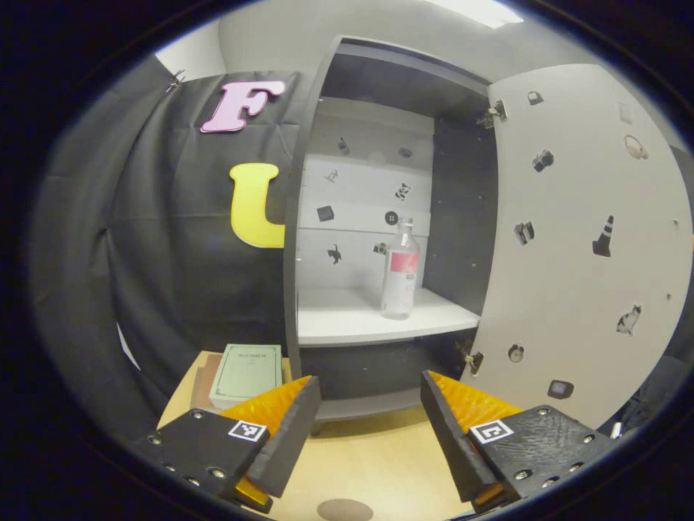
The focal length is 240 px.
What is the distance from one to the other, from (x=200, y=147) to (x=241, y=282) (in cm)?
15.6

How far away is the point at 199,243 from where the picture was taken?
0.590 ft

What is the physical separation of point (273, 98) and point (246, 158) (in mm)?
82

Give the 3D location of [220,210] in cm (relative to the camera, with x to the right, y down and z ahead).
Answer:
(-11.5, -5.0, 18.3)

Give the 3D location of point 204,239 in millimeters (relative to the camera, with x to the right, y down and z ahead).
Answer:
(-130, -22, 181)

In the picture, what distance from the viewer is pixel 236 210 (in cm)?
18.5

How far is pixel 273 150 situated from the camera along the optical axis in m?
0.186

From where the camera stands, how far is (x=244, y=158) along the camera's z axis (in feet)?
0.592

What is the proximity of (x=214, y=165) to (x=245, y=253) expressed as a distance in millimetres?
102

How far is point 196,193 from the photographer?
0.174m

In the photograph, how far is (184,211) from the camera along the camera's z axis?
0.566ft

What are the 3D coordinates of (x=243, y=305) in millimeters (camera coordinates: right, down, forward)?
(-96, 46, 195)

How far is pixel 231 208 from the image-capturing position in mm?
184

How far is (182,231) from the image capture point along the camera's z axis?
6.84 inches

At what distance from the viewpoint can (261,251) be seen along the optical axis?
0.195 meters
